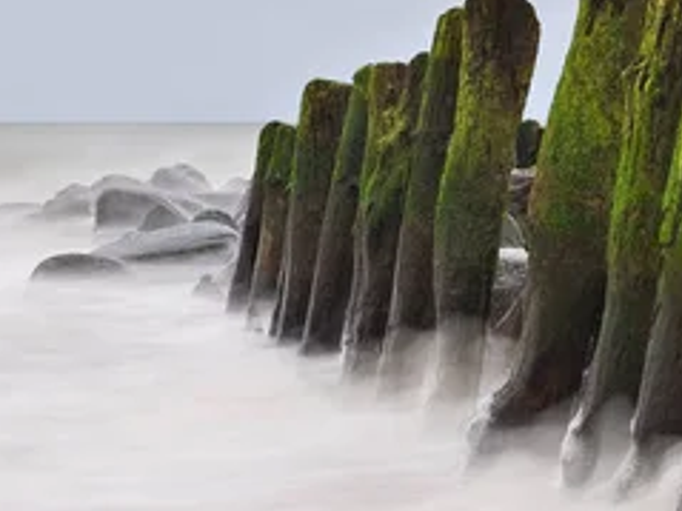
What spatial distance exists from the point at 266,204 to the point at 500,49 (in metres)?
4.63

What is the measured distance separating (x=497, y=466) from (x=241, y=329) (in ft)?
17.8

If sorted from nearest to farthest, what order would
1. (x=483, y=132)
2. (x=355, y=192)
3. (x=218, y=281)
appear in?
(x=483, y=132)
(x=355, y=192)
(x=218, y=281)

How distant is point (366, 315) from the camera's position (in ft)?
29.1

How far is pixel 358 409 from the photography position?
27.4ft

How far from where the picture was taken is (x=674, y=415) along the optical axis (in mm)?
5618

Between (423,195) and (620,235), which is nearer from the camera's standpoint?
(620,235)

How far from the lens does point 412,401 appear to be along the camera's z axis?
8.13 m

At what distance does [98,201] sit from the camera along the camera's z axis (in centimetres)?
2245

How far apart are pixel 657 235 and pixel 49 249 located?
616 inches

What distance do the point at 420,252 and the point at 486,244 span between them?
25.8 inches

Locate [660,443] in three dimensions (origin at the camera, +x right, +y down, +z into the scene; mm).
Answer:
(1083, 638, 5628)

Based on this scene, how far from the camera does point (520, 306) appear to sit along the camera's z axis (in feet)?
26.1

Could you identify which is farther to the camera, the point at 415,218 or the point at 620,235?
the point at 415,218

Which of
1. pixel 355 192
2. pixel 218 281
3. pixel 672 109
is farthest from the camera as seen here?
pixel 218 281

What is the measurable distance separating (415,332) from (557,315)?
5.85ft

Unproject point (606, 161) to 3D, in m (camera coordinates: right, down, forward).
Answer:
(1.06, -0.37, 6.59)

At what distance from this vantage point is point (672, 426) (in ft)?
18.4

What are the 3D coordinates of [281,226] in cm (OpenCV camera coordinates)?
(-42, -20, 1185)

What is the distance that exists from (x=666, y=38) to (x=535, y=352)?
139 cm

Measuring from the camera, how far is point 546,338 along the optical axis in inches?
259

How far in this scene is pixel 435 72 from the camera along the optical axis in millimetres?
8181

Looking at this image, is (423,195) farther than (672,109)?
Yes
